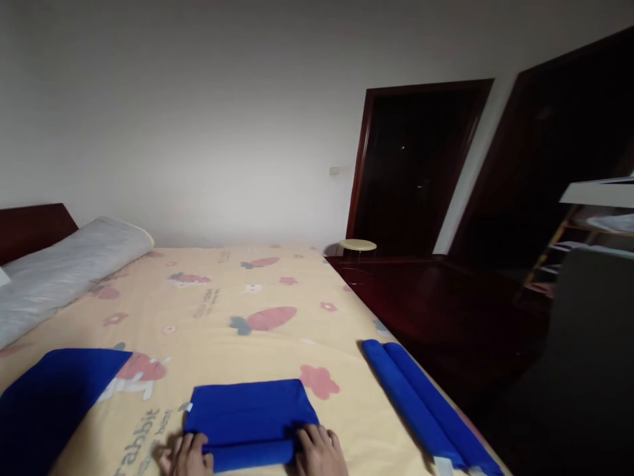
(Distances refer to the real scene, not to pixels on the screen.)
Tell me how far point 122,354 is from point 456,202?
3272mm

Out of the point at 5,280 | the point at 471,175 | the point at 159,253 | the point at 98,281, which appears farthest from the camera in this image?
the point at 471,175

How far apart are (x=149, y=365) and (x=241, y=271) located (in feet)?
2.41

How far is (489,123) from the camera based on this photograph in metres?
2.17

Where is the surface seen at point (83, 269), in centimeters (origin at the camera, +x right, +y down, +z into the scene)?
(-120.5, 23.1, 75.0)

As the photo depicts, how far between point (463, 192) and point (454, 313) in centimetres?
166.5

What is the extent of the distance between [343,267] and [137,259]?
6.855 ft

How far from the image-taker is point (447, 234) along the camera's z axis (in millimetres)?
3101

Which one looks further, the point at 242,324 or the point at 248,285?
the point at 248,285

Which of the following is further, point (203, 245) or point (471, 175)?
point (471, 175)

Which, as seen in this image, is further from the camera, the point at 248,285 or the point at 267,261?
the point at 267,261

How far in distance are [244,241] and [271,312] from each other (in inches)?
38.03

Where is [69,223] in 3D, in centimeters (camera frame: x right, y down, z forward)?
(-184.7, -14.8, 104.2)

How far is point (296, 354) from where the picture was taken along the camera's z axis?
2.200ft

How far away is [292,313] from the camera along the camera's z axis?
2.866 ft

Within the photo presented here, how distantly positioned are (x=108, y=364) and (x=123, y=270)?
0.92 metres

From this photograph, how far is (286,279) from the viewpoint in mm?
1158

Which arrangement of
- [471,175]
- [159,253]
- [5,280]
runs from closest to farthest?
[5,280] → [159,253] → [471,175]

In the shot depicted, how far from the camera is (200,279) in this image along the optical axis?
1047 mm

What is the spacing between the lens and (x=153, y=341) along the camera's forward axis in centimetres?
59.7

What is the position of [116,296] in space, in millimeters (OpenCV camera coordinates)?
(-992, 410, 780)

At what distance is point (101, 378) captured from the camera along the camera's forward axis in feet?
1.43

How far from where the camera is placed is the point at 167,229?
1.53m
